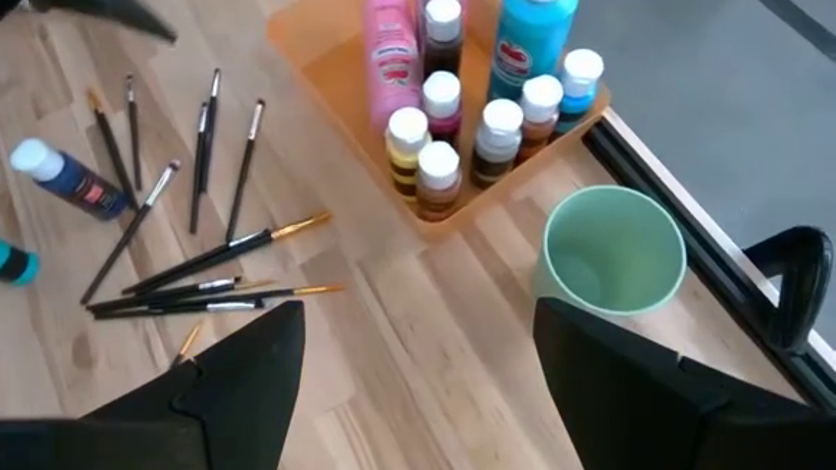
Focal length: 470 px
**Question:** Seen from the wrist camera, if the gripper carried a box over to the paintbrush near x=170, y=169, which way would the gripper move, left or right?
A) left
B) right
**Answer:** A) left

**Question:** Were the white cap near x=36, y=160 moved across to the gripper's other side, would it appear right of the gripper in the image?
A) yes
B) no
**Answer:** A) yes

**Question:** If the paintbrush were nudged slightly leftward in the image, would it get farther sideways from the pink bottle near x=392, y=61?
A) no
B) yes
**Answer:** B) yes

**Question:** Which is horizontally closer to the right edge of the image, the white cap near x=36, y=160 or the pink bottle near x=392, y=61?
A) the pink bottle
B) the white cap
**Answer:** A) the pink bottle

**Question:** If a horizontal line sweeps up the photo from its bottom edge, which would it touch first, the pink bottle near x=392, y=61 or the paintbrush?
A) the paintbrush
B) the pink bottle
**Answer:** A) the paintbrush

